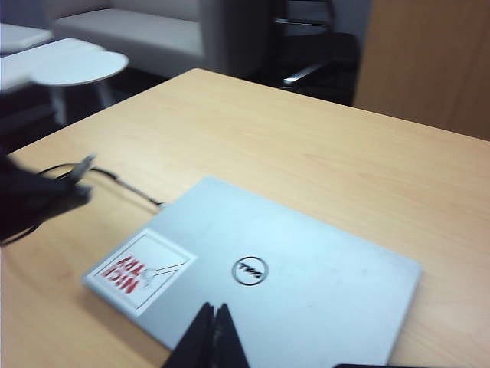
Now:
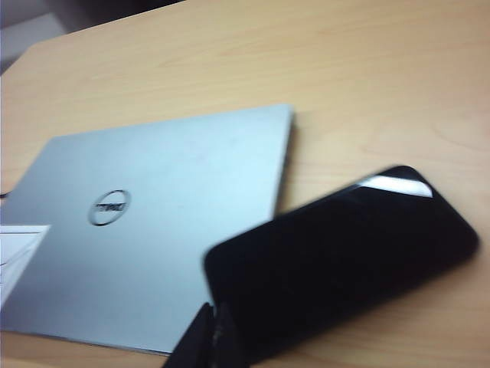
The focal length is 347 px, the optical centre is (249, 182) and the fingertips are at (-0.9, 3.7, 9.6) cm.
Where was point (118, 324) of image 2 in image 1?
out of view
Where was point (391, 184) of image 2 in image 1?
out of view
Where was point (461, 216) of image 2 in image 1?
out of view
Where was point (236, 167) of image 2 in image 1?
[364, 298]
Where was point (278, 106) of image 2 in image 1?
[410, 261]
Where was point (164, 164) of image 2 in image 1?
[302, 258]
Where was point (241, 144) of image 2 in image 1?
[372, 279]
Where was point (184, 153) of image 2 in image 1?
[321, 259]
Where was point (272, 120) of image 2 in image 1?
[403, 272]
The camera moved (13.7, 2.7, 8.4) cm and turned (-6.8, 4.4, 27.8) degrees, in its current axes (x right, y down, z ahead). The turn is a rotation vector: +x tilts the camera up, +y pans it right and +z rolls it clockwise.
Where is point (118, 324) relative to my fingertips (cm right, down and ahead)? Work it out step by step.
Same point in image 1: out of view, so can't triangulate
Depth ~ 24.6 cm
Right of the camera = (x - centre x) * depth / focal length = (118 - 249) * 24.6 / 347 = -9.3 cm
Down from the camera = (y - centre y) * depth / focal length = (324 - 182) * 24.6 / 347 = 10.1 cm
Offset = (right, down, depth) - fingertips = (-9.3, 10.1, 24.6) - (-0.9, 3.7, 9.6) = (-8.4, 6.4, 15.0) cm
Between the fingers? no
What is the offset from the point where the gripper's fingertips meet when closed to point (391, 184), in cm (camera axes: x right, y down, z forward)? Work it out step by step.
Same point in image 1: out of view, so can't triangulate
Depth ~ 24.3 cm
Right of the camera = (x - centre x) * depth / focal length = (391 - 249) * 24.3 / 347 = 9.9 cm
Down from the camera = (y - centre y) * depth / focal length = (184 - 182) * 24.3 / 347 = 0.1 cm
Offset = (right, down, depth) - fingertips = (9.9, 0.1, 24.3) - (-0.9, 3.7, 9.6) = (10.8, -3.6, 14.7) cm
Between the fingers? no
